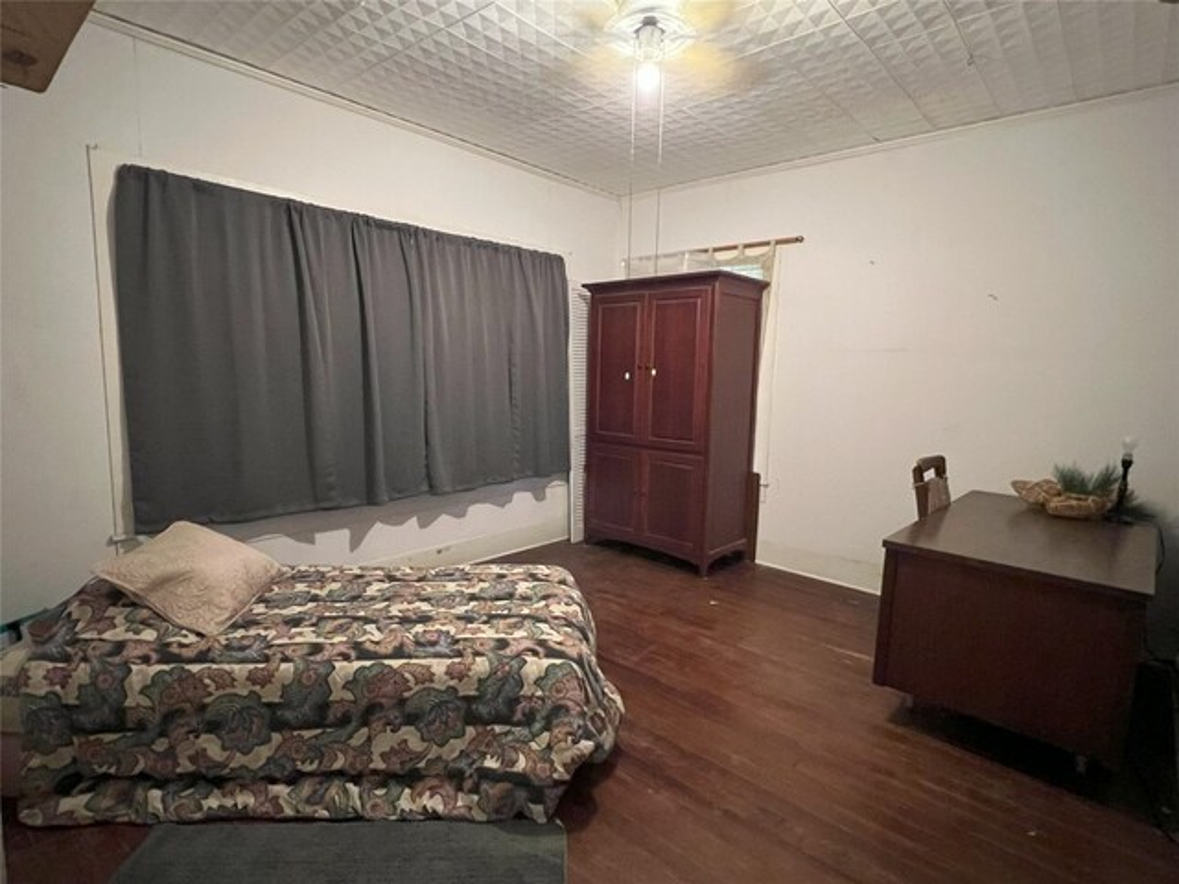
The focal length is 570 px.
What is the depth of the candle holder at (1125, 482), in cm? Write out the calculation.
Edge pixels: (1130, 438), (1118, 517)
True size ~ 35.2 cm
Apparent size = sqrt((1130 - 1118)**2 + (517 - 438)**2) = 80 px
Distance = focal length * true size / apparent size = 570 * 35.2 / 80 = 250.8 cm
